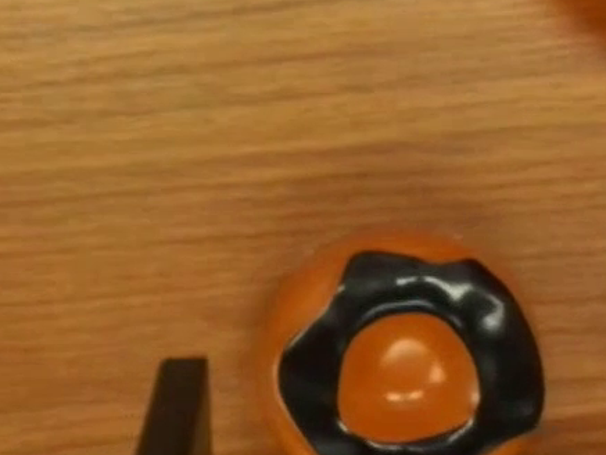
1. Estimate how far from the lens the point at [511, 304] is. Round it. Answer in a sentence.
In this image, the depth of the point at [511, 304] is roughly 21 centimeters.
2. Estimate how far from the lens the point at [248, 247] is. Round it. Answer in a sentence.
In this image, the depth of the point at [248, 247] is roughly 24 centimeters.
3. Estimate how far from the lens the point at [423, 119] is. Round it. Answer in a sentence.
In this image, the depth of the point at [423, 119] is roughly 24 centimeters.
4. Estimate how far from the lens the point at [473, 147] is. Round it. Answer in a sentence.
In this image, the depth of the point at [473, 147] is roughly 24 centimeters.
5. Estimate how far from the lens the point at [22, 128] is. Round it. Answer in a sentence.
In this image, the depth of the point at [22, 128] is roughly 24 centimeters.
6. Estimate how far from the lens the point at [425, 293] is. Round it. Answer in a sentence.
In this image, the depth of the point at [425, 293] is roughly 22 centimeters.
